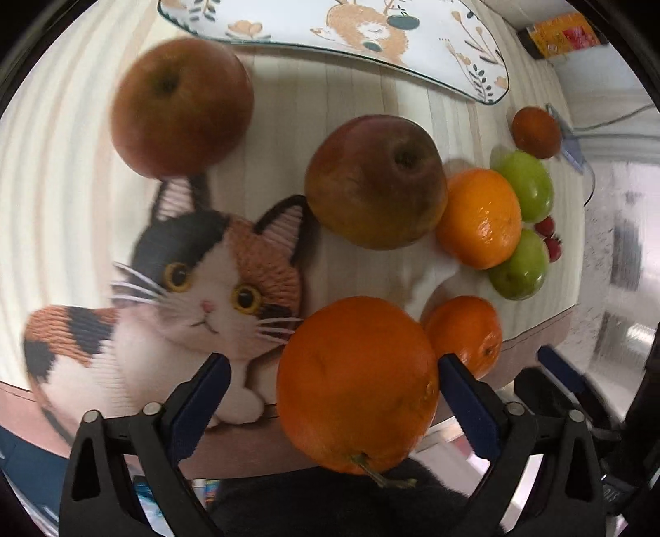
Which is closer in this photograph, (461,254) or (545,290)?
(461,254)

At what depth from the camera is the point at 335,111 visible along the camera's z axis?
0.404 feet

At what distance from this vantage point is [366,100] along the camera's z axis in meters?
0.127

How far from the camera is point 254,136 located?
0.113 meters

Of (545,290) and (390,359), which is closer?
(390,359)

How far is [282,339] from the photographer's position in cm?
14.1

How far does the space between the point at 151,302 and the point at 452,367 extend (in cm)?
15.3

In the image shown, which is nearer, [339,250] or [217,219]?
[217,219]

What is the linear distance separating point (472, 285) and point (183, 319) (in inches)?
8.11

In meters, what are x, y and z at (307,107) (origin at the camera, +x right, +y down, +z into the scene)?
(-0.014, -0.097, 0.118)

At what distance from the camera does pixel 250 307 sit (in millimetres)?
131

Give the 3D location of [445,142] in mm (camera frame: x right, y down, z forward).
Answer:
(82, -100, 150)

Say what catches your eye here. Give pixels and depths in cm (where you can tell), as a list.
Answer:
- bottle [561,35]
- big orange [356,384]: 8.6 cm

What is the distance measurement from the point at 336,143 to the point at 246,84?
45 mm

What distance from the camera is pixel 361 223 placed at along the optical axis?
97 millimetres

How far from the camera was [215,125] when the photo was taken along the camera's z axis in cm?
7.1

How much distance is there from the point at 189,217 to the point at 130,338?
80mm

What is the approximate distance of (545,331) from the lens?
0.268 meters
